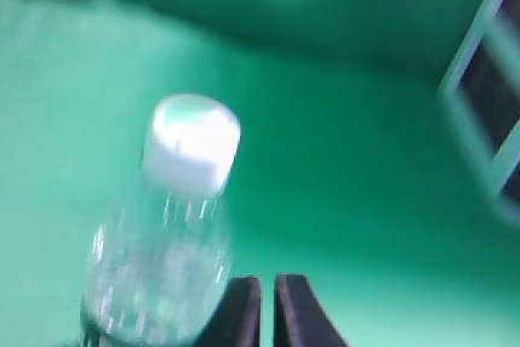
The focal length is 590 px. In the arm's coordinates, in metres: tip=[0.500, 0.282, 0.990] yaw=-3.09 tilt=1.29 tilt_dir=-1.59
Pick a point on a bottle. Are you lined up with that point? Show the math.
Bottle: pixel (159, 262)
Where the gripper would land if it went straight down: below the image
Error right in the image ≈ -0.023 m
Error up in the image ≈ 0.086 m
Image right, in the arm's axes = (cos(yaw), sin(yaw)) = (cos(-3.09), sin(-3.09)) = (-0.999, -0.052)
Image up, in the arm's axes = (-sin(yaw), cos(yaw)) = (0.052, -0.999)
Move = error right × image right + error up × image up = -0.023 × (-0.999, -0.052) + 0.086 × (0.052, -0.999) = (0.027, -0.085) m
New position = tip + move = (0.500, 0.282) + (0.027, -0.085) = (0.527, 0.197) m
Length of the move = √(0.027² + (-0.085)²) = 0.089 m
Lined up (within 0.02 m)? 0.089 ≥ 0.02, so no
